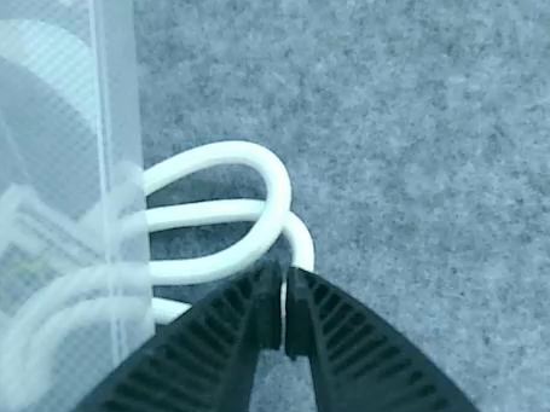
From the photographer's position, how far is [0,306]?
0.426 ft

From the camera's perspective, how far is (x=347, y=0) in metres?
0.145

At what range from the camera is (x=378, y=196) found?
140mm

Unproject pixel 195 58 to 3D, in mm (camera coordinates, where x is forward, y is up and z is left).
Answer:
(144, 39, 21)

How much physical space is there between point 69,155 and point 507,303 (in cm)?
11.3

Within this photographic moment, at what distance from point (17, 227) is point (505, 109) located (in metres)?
0.125

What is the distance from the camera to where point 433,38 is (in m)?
0.143

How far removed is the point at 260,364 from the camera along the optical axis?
0.137 meters

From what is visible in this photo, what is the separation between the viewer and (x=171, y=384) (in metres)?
0.092

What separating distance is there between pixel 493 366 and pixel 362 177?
0.190 feet

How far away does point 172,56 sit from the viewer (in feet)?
0.472

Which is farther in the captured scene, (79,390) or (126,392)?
(79,390)

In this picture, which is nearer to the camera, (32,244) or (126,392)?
(126,392)

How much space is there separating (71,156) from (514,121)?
0.369 feet

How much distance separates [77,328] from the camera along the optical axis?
129 mm

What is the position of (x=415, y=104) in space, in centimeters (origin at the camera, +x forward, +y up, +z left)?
(14.2, 2.7, -3.7)

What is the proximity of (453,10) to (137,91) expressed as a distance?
8.7 cm

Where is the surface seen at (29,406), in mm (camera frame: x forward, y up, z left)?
(128, -44, 54)

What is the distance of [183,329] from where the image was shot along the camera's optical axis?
0.104 m

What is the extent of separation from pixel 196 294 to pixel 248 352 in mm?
31
